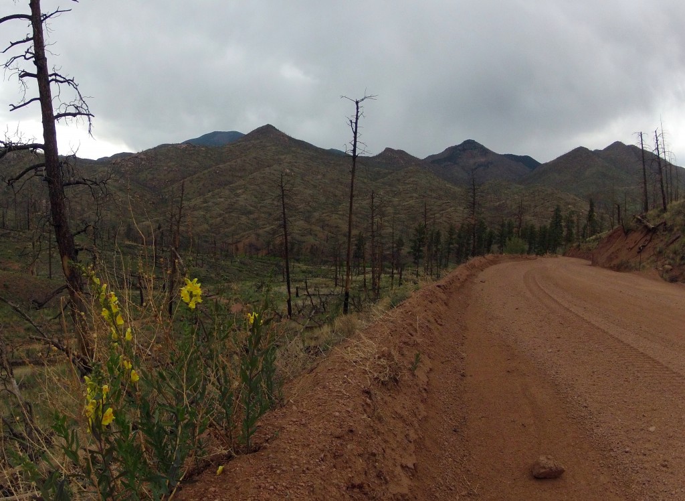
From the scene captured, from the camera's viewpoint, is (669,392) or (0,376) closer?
(669,392)

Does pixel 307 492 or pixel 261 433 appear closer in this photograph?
pixel 307 492

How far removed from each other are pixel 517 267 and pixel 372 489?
2046 centimetres

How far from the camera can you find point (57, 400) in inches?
89.0

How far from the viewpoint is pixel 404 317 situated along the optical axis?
7.57 metres

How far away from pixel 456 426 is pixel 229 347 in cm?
263

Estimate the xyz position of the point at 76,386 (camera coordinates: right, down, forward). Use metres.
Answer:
(-1.39, 0.71, 2.12)

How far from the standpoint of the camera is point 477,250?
67.4m

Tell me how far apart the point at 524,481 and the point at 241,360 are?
97.4 inches

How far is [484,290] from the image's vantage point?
13.0m

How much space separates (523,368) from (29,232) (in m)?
56.3

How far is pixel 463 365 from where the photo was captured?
6039 millimetres

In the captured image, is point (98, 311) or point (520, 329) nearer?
point (98, 311)

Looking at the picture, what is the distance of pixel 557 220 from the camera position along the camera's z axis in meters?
69.6

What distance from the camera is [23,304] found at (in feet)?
77.6

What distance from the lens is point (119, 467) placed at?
251cm

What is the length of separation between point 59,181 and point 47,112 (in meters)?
1.31

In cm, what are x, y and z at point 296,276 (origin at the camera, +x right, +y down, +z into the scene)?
(-634, 360, 5534)

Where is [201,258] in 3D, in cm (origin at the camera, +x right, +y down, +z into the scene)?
(-1960, 107, 5653)

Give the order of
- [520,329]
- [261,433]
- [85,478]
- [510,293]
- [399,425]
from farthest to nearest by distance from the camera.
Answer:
[510,293], [520,329], [399,425], [261,433], [85,478]

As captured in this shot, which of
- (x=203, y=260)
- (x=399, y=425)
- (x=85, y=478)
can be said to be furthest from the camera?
(x=203, y=260)

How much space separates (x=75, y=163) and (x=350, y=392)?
7912 millimetres

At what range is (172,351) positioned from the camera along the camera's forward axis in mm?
2664
